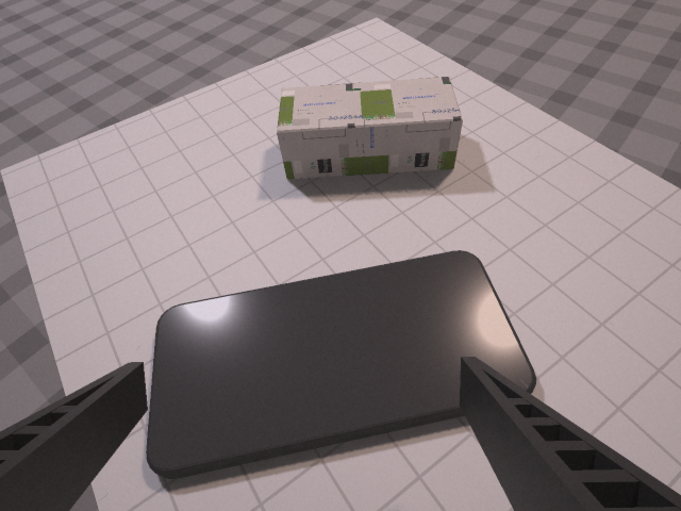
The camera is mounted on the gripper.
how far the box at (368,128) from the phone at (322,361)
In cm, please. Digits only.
11.5
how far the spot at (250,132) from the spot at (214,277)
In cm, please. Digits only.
10.8
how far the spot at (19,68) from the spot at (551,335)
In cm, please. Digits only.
41.3
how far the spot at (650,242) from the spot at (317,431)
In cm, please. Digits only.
17.2
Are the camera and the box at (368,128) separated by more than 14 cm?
yes
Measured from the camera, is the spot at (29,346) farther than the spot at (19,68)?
no
